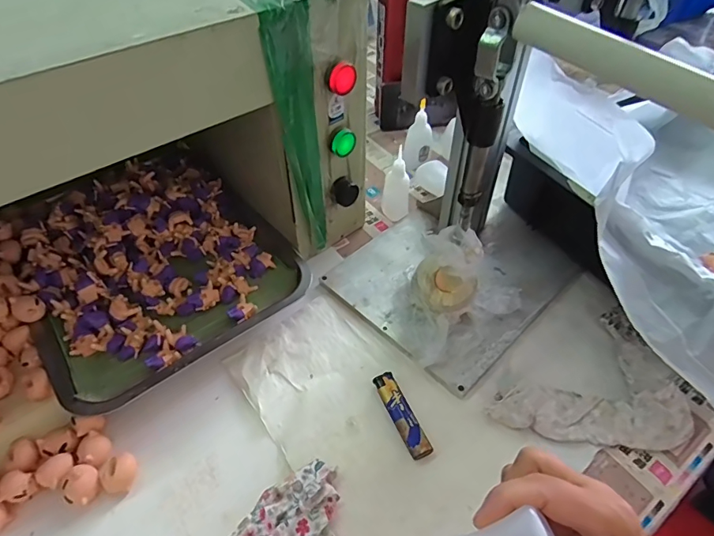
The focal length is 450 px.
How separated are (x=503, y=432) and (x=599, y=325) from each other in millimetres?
167

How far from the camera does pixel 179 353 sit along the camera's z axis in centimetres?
43.3

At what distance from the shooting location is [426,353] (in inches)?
17.13

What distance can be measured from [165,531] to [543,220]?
1.613ft

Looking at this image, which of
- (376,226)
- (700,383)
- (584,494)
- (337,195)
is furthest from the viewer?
(376,226)

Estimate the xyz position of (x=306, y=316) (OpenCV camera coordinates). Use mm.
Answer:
(-55, 53, 489)

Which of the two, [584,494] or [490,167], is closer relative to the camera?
[584,494]

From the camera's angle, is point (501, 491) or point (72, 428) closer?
point (501, 491)

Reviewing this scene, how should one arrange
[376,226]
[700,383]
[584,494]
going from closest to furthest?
[584,494]
[700,383]
[376,226]

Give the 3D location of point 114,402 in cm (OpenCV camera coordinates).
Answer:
(-21.1, 11.7, 39.1)

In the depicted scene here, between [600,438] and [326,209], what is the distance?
1.150 feet

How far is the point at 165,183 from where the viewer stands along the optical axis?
0.558 m

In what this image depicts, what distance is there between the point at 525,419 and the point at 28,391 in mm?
446

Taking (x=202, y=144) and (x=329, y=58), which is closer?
(x=329, y=58)

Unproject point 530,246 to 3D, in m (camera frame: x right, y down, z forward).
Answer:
(0.209, -0.026, 0.545)

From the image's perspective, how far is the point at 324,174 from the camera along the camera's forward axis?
1.563 feet

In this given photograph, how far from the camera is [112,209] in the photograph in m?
0.511

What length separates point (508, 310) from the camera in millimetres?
473

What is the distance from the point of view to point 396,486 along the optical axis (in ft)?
1.228

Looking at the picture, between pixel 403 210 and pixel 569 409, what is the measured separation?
0.977ft

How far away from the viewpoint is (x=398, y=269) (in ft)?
1.706

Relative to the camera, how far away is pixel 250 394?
426 mm

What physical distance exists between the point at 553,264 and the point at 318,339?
0.947 ft
